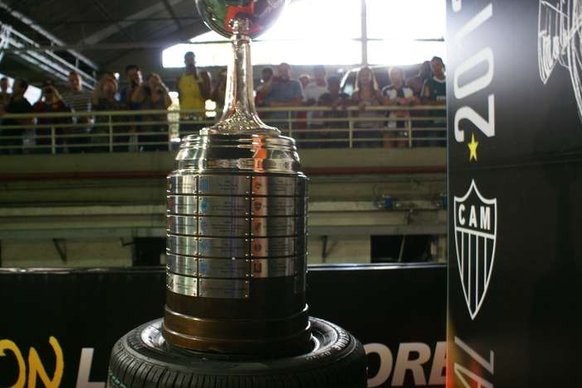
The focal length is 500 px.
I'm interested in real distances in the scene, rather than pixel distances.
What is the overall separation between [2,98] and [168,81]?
947 centimetres

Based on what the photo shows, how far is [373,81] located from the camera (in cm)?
652

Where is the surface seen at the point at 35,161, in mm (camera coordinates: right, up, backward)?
(-3271, 412, -6366)

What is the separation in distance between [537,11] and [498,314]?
30.4 inches

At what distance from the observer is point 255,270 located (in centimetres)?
106

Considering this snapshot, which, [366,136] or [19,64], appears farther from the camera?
[19,64]

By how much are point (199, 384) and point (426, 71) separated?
6050 mm

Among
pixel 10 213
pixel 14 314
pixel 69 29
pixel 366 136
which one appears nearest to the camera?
pixel 14 314

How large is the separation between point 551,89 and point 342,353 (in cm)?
73

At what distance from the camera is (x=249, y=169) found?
1056 millimetres

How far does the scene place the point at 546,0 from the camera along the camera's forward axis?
112cm

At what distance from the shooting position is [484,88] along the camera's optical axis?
1.42 metres

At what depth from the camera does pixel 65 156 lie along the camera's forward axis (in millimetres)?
6371

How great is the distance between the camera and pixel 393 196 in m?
6.23

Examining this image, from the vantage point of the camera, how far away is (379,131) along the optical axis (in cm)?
663

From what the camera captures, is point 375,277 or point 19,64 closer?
point 375,277

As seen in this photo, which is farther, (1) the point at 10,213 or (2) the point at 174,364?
(1) the point at 10,213

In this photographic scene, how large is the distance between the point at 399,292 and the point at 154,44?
469 inches

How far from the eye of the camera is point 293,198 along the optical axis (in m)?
1.12

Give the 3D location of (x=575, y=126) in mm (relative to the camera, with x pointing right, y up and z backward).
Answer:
(568, 134, -1016)

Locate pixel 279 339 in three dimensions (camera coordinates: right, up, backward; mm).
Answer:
(-24, -313, -1080)

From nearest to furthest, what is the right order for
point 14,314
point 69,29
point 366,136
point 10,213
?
1. point 14,314
2. point 10,213
3. point 366,136
4. point 69,29

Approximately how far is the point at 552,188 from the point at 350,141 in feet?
17.7
